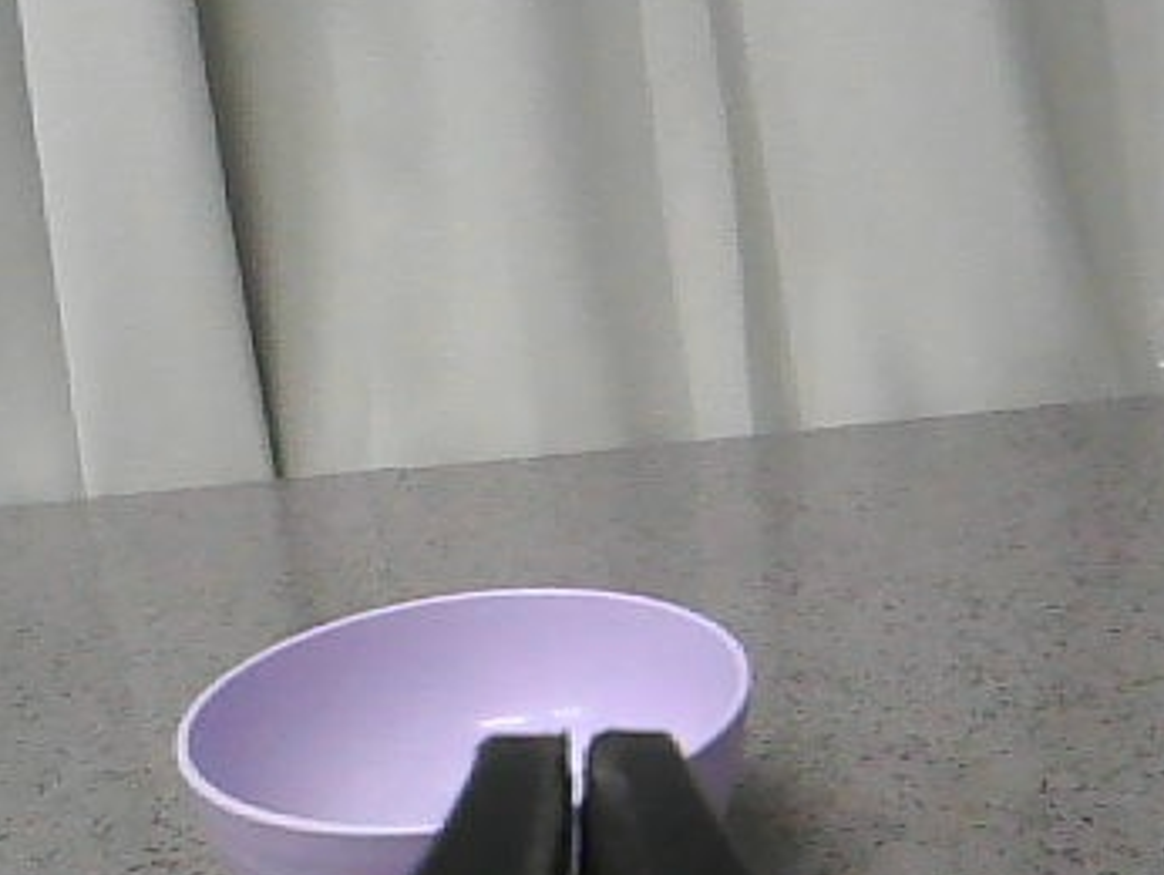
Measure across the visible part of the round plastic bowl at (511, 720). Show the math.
True span ≈ 13.2 cm
Edges: (211, 839), (728, 636)
Apparent span = √((728 - 211)² + (839 - 636)²) = 555 px
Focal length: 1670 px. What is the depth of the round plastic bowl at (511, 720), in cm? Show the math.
Depth = focal length × true span / apparent span = 1670 × 13.2 / 555 = 39.7 cm
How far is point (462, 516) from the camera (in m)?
0.734
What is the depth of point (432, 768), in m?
0.439
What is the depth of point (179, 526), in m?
0.760
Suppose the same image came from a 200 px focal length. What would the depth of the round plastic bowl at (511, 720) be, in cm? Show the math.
Depth = focal length × true span / apparent span = 200 × 13.2 / 555 = 4.8 cm
